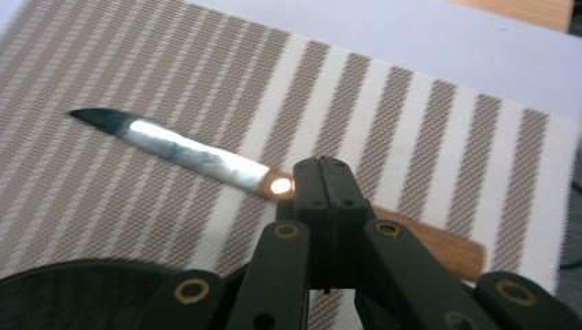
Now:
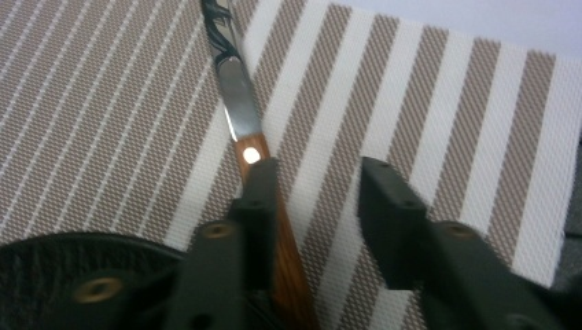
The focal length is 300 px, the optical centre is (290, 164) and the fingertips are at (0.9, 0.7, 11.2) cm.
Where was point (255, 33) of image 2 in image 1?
[281, 76]
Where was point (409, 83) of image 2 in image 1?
[421, 130]
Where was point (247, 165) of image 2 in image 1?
[276, 195]
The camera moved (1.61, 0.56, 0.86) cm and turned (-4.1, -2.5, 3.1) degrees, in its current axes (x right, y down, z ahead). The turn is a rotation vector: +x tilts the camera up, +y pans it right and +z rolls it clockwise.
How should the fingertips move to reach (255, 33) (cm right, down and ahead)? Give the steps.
In image 1: (281, 76)
Lens distortion: small
Corrected for the turn = (281, 76) rotated by (4.1, 2.5, -3.1) degrees = (289, 53)
Shift in x = 289 - 255 = 34 px
Pixels from centre = 289 - 290 = -1 px
Depth = (focal length * move right - pixels from centre * move ahead) / shift = (300 * 1.61 - (-1) * 0.86) / 34 = (483 - (-0.86)) / 34 = 483.86 / 34 = 14.2 cm
Right of the camera = (x - centre x) * depth / focal length = (255 - 290) * 14.2 / 300 = -1.7 cm
Down from the camera = (y - centre y) * depth / focal length = (33 - 164) * 14.2 / 300 = -6.2 cm
From the fingertips = (right, down, depth) - fingertips = (-1.7, -6.2, 14.2) - (0.9, 0.7, 11.2) = (-2.6, -6.9, 3.0) cm
Between the fingers? no
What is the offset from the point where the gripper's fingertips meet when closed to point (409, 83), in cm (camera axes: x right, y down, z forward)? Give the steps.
In image 1: (421, 130)
Lens distortion: small
Corrected for the turn = (421, 130) rotated by (4.1, 2.5, -3.1) degrees = (436, 99)
Shift in x = 436 - 409 = 27 px
Pixels from centre = 436 - 290 = 146 px
Depth = (focal length * move right - pixels from centre * move ahead) / shift = (300 * 1.61 - 146 * 0.86) / 27 = (483 - 125.56) / 27 = 357.44 / 27 = 13.2 cm
Right of the camera = (x - centre x) * depth / focal length = (409 - 290) * 13.2 / 300 = 5.2 cm
Down from the camera = (y - centre y) * depth / focal length = (83 - 164) * 13.2 / 300 = -3.6 cm
From the fingertips = (right, down, depth) - fingertips = (5.2, -3.6, 13.2) - (0.9, 0.7, 11.2) = (4.3, -4.3, 2.0) cm
Between the fingers? no
